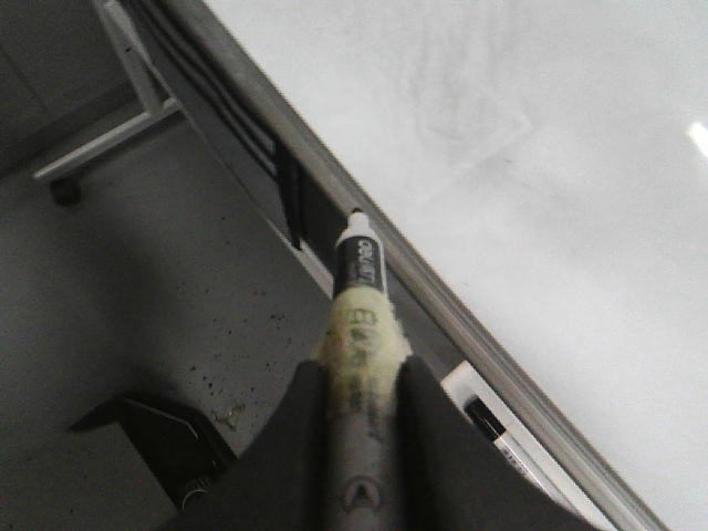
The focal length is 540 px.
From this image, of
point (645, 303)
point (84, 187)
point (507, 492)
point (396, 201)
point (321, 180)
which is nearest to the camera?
point (507, 492)

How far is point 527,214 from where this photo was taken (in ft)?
0.841

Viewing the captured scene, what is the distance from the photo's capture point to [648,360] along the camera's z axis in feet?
0.780

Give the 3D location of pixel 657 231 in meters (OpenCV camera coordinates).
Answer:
(0.124, -0.009, 0.226)

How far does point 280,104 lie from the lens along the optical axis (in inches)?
12.99

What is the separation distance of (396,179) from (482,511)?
24.1 centimetres

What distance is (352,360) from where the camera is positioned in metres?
0.111

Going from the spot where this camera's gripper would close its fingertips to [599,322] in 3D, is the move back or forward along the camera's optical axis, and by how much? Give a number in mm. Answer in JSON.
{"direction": "forward", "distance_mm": 130}

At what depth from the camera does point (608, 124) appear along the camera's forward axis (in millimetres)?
228

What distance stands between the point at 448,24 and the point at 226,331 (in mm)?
951

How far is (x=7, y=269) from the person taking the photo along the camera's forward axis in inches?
46.18

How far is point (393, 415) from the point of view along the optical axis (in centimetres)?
9.9

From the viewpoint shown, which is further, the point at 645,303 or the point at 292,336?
the point at 292,336

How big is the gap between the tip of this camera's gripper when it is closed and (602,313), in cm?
16.8

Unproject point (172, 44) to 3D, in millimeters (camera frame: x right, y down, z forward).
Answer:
(-201, -225, 588)

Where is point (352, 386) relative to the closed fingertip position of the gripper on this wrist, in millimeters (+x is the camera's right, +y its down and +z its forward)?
(-2, -6, -13)

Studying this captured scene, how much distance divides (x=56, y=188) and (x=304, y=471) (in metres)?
1.353

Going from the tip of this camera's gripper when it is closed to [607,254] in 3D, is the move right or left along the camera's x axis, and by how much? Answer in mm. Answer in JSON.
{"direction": "right", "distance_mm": 109}

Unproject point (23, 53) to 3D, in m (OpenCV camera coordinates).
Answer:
(-0.649, -0.389, 1.059)

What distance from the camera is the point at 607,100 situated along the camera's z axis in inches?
8.91

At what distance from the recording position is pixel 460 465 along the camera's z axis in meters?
0.075

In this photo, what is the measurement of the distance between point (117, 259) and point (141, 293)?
10.0 cm

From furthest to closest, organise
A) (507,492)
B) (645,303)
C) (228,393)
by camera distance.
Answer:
(228,393) > (645,303) > (507,492)

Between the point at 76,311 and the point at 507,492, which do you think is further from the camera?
the point at 76,311

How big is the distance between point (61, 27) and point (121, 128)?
247 millimetres

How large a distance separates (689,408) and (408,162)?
171mm

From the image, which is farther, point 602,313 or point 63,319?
point 63,319
